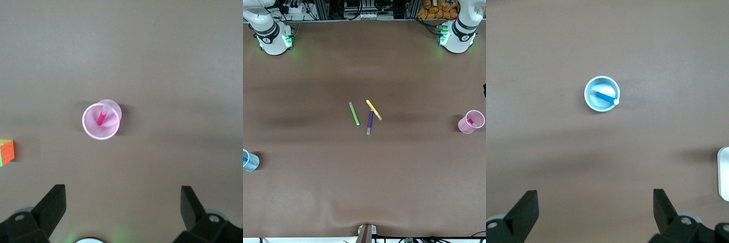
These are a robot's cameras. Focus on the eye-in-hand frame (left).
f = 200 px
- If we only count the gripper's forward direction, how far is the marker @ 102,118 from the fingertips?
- 13.8 inches
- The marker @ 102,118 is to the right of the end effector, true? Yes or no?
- No
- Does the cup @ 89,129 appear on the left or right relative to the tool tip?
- Left
